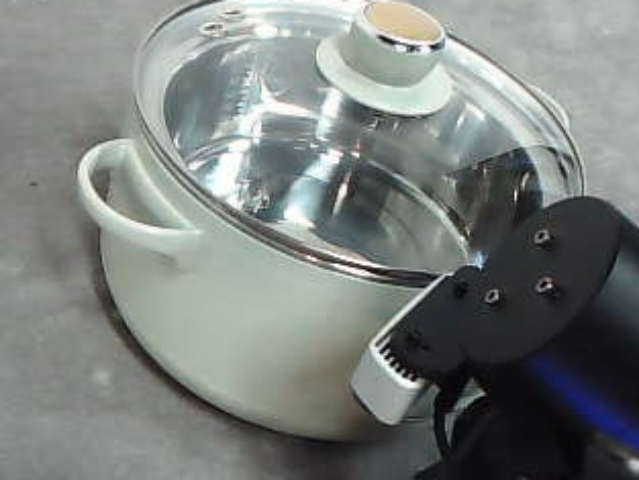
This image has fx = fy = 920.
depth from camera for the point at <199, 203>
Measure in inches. 16 in.
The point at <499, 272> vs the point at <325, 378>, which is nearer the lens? The point at <499, 272>.
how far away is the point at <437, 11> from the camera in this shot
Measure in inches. 36 in.
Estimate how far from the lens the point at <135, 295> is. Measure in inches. 18 in.
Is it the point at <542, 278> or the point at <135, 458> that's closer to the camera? The point at <542, 278>.
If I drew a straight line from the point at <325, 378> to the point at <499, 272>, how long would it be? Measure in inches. 5 in.
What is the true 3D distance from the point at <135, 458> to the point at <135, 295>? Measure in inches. 3 in.
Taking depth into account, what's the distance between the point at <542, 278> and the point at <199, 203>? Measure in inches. 6 in.
